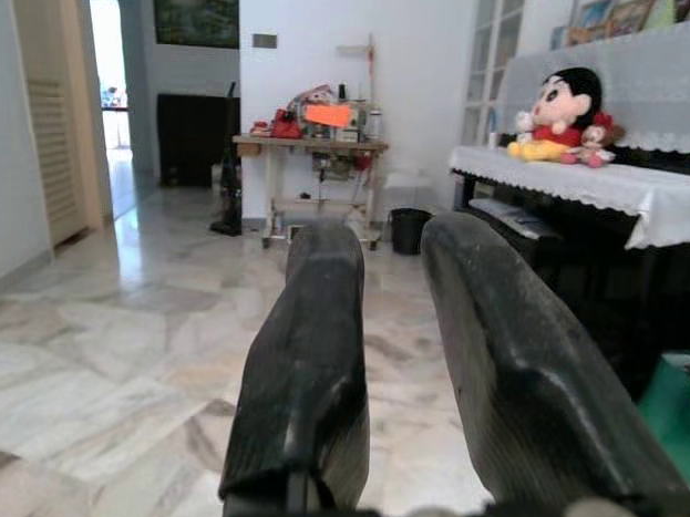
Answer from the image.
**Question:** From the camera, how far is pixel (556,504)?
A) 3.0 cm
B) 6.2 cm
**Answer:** B

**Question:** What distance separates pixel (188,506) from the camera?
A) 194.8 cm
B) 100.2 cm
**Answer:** B

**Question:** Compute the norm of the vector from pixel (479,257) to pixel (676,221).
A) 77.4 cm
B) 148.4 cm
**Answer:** B

